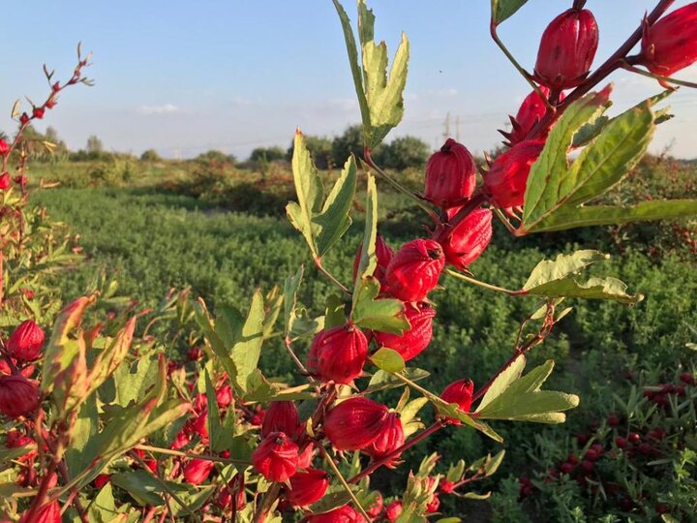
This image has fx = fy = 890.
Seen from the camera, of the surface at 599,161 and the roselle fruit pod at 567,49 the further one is the roselle fruit pod at 567,49.
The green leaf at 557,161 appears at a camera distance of 0.388 metres.
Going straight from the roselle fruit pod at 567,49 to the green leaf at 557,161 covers 0.079 metres.
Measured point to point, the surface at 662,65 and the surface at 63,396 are 0.307 metres apart.
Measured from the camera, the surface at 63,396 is 0.370 metres away.
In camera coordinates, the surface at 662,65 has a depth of 0.413 metres.
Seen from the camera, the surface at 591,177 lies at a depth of 0.380 metres.
